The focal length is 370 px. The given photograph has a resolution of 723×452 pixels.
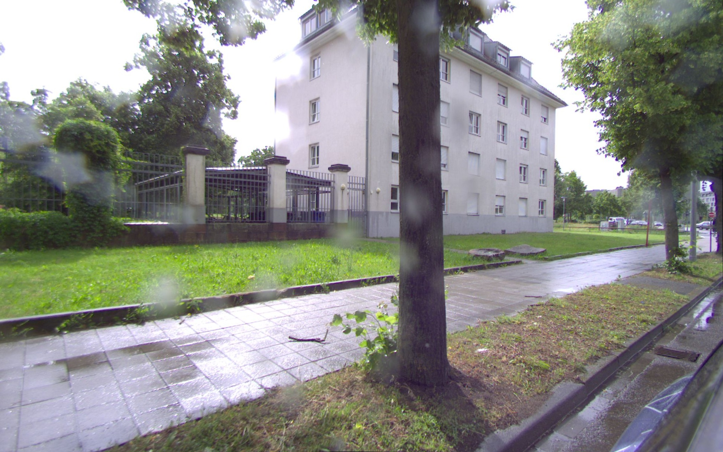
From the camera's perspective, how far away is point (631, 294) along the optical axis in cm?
686

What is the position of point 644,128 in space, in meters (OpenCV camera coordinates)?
(7.53, -2.35, 9.79)

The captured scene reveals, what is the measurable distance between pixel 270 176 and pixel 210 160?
15100 mm

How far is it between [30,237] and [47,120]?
19.6 metres

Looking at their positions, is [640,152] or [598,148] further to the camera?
[598,148]

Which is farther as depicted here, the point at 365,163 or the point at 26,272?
the point at 365,163

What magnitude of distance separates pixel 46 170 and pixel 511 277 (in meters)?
13.4

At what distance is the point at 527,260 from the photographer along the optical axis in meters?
11.7

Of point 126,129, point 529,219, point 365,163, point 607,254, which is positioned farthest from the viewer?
point 529,219

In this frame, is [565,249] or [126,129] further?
[126,129]

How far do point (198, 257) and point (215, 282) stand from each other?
149 inches

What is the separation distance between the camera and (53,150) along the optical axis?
37.4 ft

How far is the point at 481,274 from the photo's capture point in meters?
8.84

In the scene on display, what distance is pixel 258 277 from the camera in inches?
280

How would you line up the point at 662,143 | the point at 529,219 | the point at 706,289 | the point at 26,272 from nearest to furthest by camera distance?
the point at 26,272 → the point at 706,289 → the point at 662,143 → the point at 529,219

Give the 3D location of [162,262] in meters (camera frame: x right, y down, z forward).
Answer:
(-4.51, 0.92, 8.68)

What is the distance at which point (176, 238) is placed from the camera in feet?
43.6

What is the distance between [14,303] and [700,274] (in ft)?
48.1

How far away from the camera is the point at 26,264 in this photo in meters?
8.14

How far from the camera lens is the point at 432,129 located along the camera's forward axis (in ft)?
9.67

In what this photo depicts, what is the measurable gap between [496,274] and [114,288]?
794cm

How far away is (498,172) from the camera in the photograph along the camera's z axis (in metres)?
28.1

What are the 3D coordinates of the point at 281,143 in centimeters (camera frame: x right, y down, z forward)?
(-532, -533, 2655)
